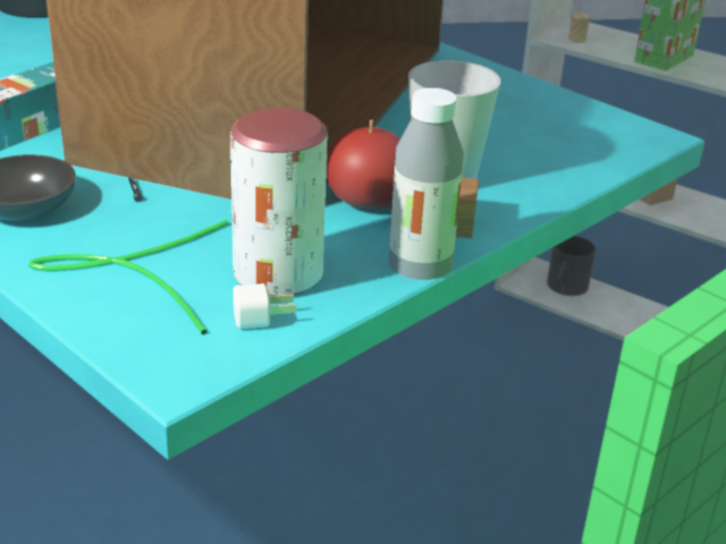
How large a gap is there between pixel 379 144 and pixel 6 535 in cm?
104.8

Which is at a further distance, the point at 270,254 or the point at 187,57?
the point at 187,57

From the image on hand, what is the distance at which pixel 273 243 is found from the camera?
766mm

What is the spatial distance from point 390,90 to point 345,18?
0.546ft

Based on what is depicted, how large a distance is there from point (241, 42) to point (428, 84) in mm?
181

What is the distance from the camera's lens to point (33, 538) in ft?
5.321

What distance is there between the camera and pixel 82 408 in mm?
1878

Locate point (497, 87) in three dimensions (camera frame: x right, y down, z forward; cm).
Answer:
(10.8, -14.9, 89.8)

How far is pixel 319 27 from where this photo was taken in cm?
125.0

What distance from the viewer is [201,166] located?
0.908 meters

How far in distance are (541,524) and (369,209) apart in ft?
3.125

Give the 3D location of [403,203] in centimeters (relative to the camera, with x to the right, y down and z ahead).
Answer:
(2.9, -4.9, 79.7)

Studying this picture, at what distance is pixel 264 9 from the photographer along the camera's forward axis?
818 mm

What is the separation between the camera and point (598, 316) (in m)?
2.172

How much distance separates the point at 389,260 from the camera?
837 mm

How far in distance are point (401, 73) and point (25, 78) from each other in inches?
14.94

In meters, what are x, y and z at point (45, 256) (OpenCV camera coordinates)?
(-0.236, -0.011, 0.818)

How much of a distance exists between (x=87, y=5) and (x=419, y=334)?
1.325 m

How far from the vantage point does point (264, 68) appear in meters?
0.843
